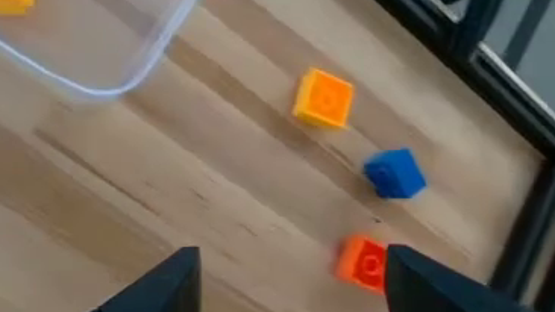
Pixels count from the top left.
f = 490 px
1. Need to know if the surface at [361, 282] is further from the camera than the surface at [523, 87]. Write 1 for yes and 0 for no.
0
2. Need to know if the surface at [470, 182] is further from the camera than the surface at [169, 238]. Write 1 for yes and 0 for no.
1
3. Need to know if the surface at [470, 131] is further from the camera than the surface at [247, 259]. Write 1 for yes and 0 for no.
1
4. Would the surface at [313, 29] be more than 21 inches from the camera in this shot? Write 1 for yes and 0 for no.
0
